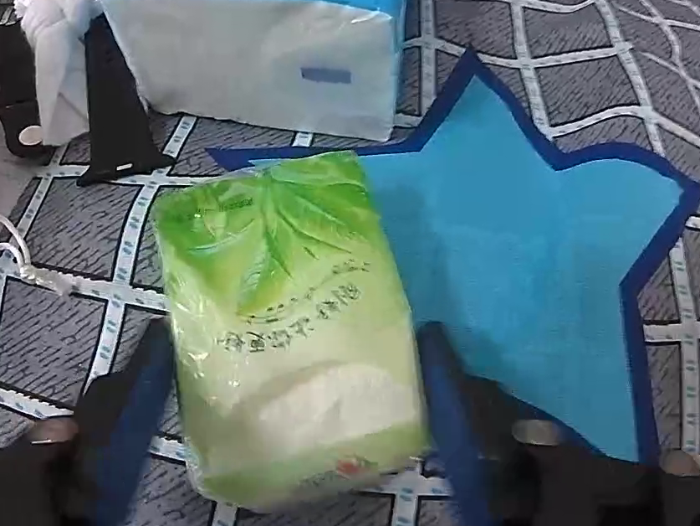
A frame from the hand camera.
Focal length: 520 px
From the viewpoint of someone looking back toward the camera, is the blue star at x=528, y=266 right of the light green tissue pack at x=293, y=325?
no
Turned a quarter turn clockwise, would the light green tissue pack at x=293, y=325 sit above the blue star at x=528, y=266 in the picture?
yes
